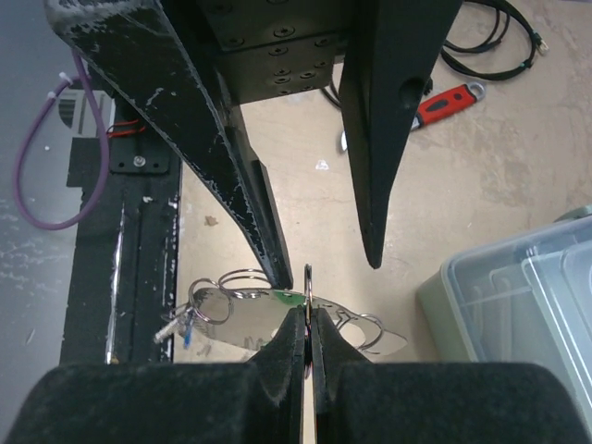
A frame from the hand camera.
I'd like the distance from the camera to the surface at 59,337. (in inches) 17.0 in
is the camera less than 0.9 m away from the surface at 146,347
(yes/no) yes
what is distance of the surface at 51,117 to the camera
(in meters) 0.510 m
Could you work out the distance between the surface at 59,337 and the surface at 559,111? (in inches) 29.7 in
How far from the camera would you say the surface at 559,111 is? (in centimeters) 61.6 cm
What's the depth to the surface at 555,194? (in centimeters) 56.6 cm
